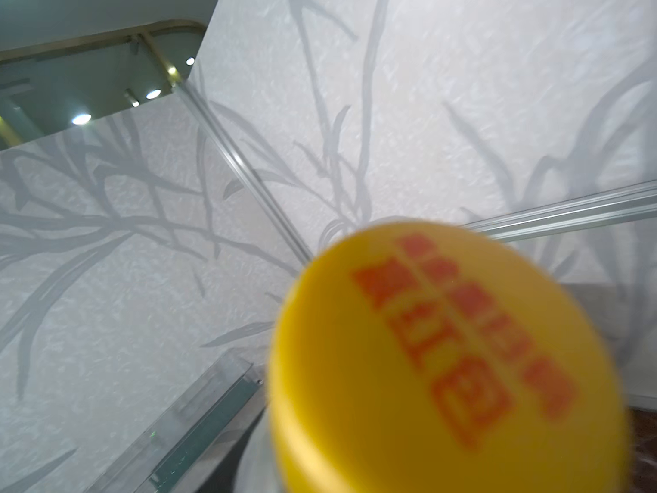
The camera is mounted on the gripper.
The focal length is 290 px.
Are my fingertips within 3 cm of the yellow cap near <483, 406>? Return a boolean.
False

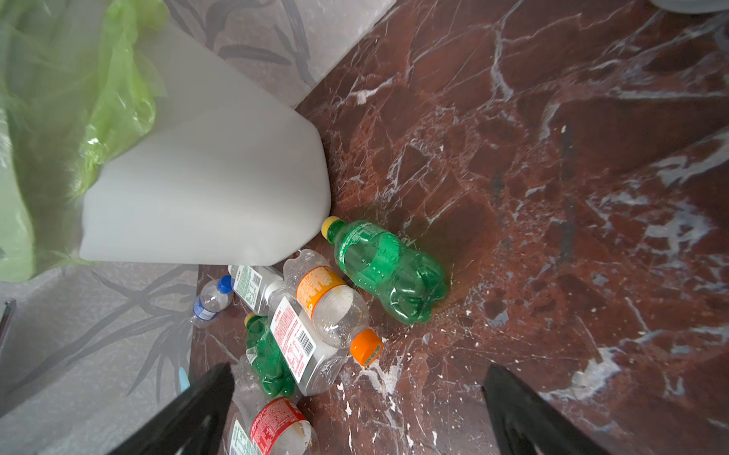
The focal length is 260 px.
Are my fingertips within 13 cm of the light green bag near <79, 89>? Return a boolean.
False

